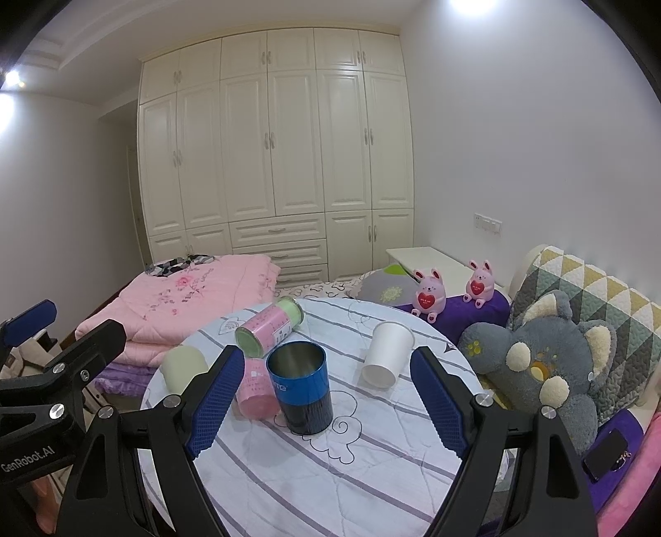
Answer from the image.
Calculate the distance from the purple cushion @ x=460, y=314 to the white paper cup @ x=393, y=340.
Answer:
54.8 centimeters
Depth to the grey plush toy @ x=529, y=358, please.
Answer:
54.7 centimeters
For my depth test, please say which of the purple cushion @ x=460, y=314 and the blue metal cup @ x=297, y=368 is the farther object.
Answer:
the purple cushion
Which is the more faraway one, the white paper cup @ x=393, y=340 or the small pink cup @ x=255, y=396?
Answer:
the white paper cup
